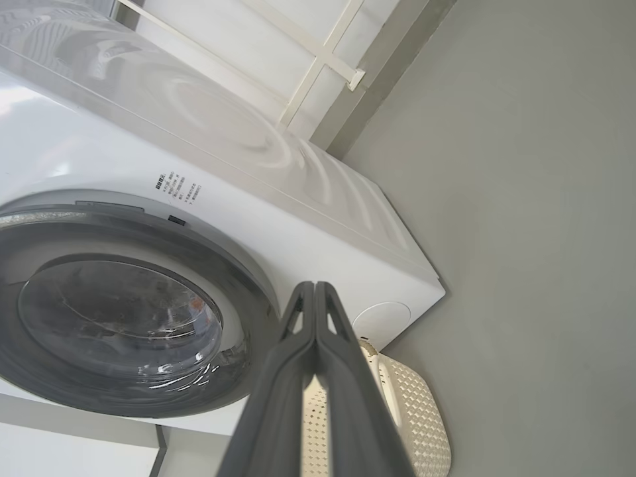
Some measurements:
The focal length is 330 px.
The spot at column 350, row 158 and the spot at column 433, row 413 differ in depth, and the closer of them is the spot at column 433, row 413.
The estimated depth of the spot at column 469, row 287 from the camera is 513 mm.
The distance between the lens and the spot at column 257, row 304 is 409 mm.
